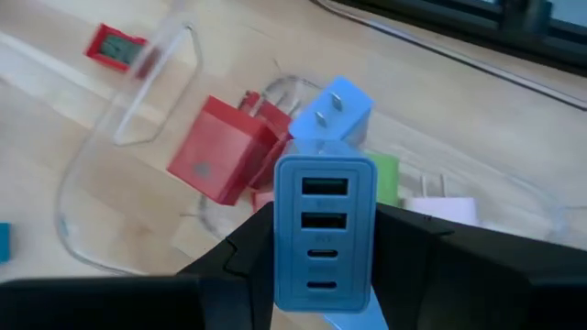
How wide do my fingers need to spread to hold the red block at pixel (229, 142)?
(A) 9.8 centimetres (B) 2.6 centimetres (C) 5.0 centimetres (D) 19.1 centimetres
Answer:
(C)
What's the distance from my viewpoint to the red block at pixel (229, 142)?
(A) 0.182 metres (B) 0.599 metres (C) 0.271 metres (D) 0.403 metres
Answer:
(A)
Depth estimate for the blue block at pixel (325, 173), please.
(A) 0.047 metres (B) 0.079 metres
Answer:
(B)
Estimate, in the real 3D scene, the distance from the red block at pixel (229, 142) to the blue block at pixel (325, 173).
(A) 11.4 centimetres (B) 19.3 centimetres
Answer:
(A)
